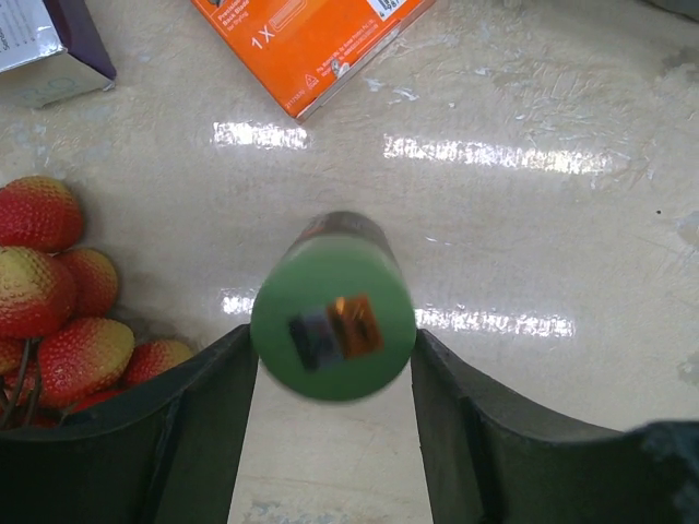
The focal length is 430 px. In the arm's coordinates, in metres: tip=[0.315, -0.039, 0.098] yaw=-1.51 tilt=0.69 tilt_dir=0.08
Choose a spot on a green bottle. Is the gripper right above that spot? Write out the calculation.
Green bottle: pixel (333, 330)
Where the gripper would land: (332, 335)
Error right in the image ≈ 0.002 m
Error up in the image ≈ 0.010 m
Image right, in the arm's axes = (cos(yaw), sin(yaw)) = (cos(-1.51), sin(-1.51)) = (0.061, -0.998)
Image up, in the arm's axes = (-sin(yaw), cos(yaw)) = (0.998, 0.061)
Move = error right × image right + error up × image up = 0.002 × (0.061, -0.998) + 0.010 × (0.998, 0.061) = (0.010, -0.001) m
Target = tip + move = (0.315, -0.039) + (0.010, -0.001) = (0.325, -0.040) m
Length of the move = √(0.010² + (-0.001)²) = 0.010 m
Lined up (within 0.02 m)? 0.010 < 0.02, so yes
